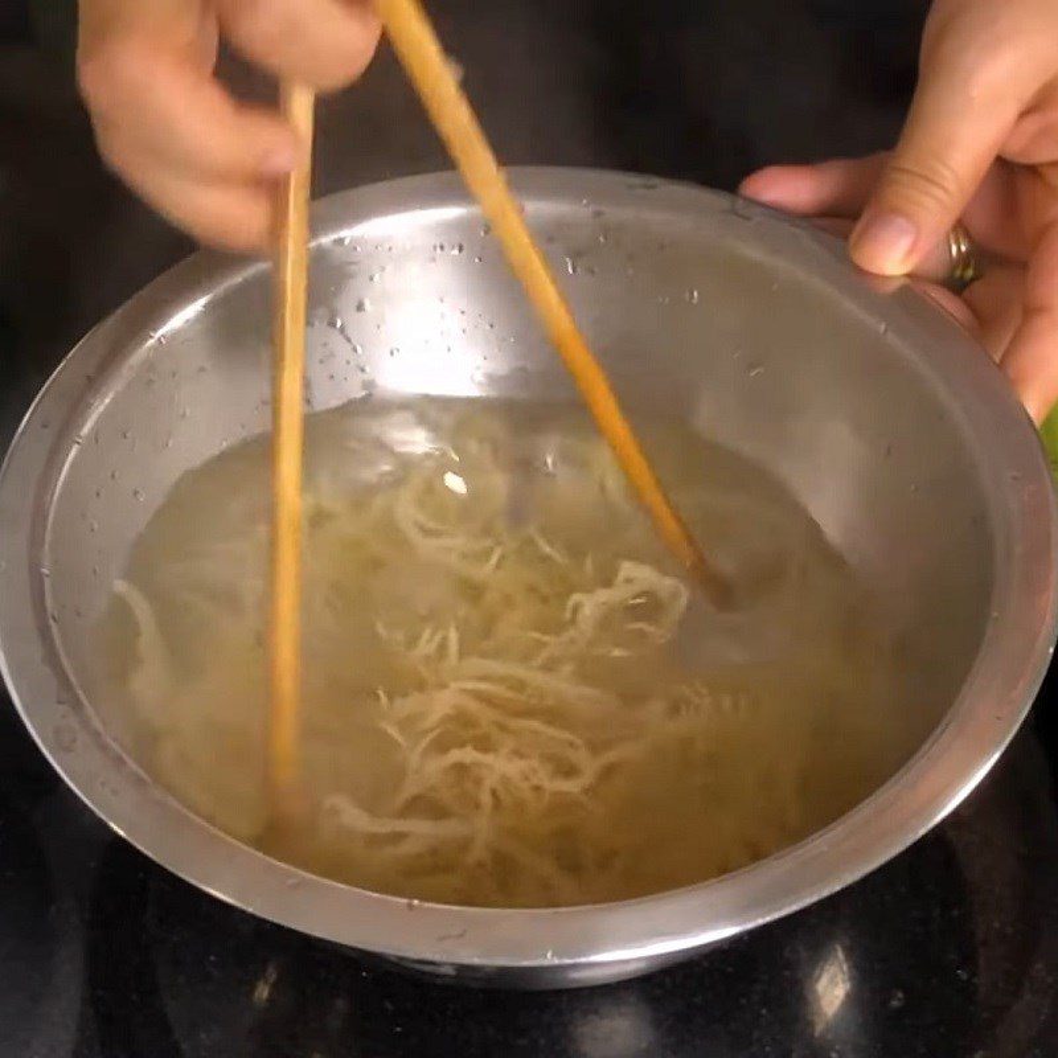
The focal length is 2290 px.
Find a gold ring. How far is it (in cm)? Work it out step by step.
Location: (962, 261)
Endpoints: (960, 224), (962, 292)
Span in pixels = √((962 - 960)² + (292 - 224)²) = 68 px
Real span ≈ 2.0 cm
Depth = focal length × real span / span in pixels = 2290 × 2.0 / 68 = 67.4 cm
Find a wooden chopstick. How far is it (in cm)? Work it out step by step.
Location: (290, 460)
Endpoints: (279, 820), (295, 85)
Span in pixels = √((295 - 279)² + (820 - 85)²) = 735 px
Real span ≈ 16.9 cm
Depth = focal length × real span / span in pixels = 2290 × 16.9 / 735 = 52.7 cm
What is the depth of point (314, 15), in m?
0.49
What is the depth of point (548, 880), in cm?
56.0
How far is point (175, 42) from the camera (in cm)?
52.5
